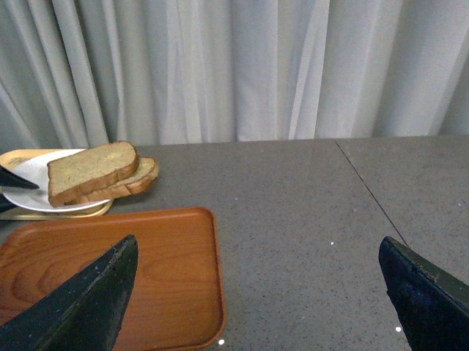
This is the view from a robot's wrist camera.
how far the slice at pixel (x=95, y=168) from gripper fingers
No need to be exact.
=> Approx. 44cm.
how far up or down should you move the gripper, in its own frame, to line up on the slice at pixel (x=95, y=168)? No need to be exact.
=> 15cm down.
